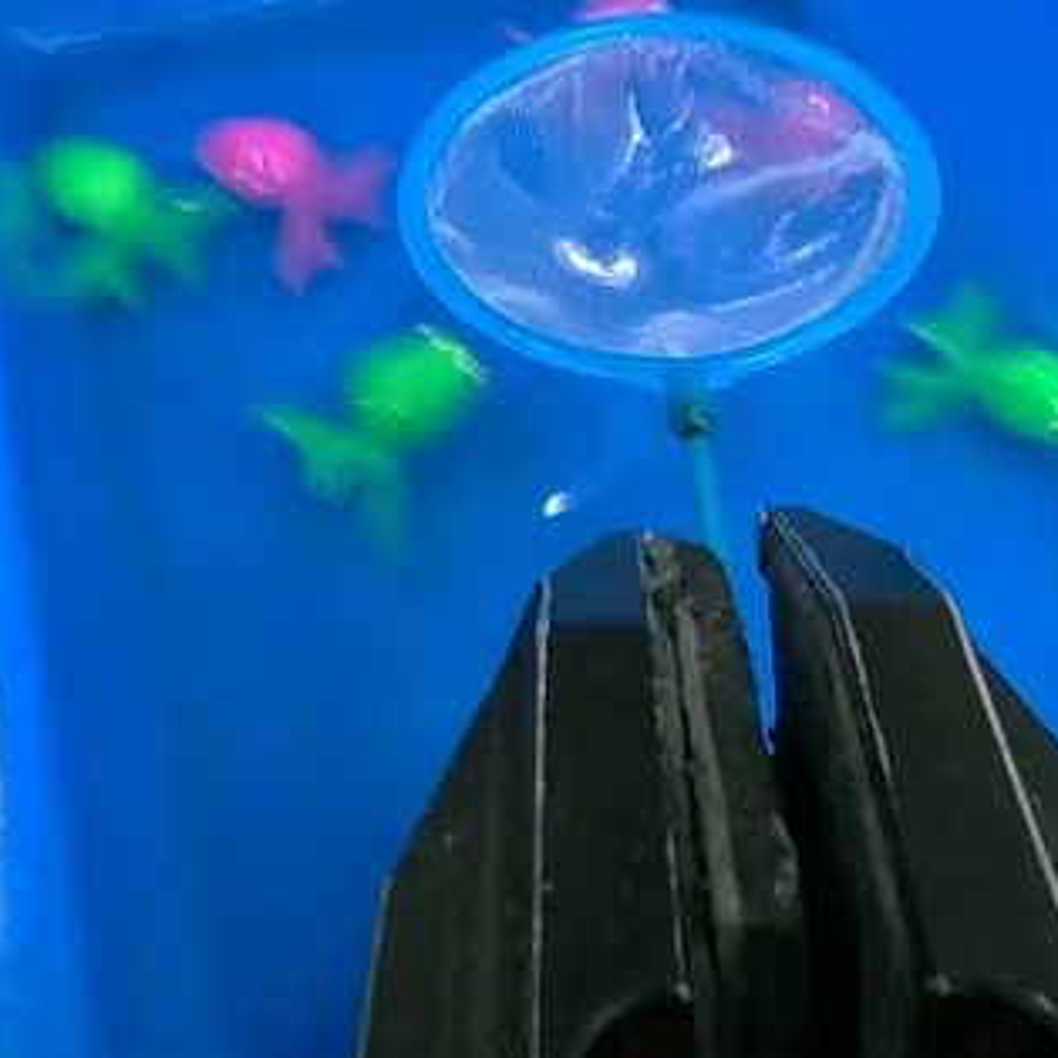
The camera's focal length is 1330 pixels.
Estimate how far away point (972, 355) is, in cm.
23.0
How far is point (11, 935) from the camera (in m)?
0.12
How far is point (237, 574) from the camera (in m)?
0.20
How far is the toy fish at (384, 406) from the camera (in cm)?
21.4
